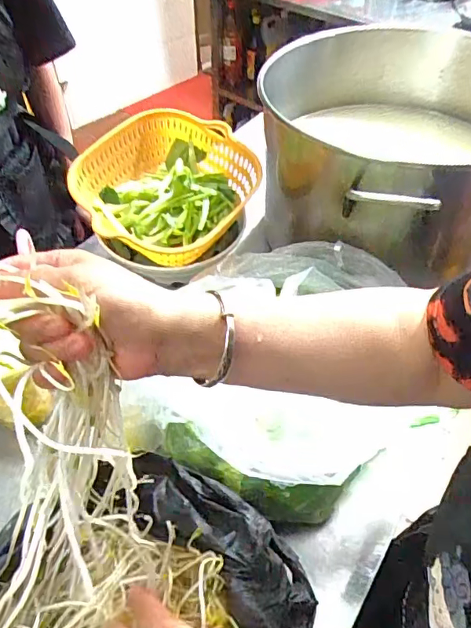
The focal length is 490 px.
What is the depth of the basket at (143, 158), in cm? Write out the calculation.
Opposite edges: (223, 121), (103, 241)
Real size: about 22.7 cm
Size in pixels = sqrt((223 - 103)^2 + (241 - 121)^2) = 170 px
Depth = focal length * real size / size in pixels = 490 * 22.7 / 170 = 65.4 cm
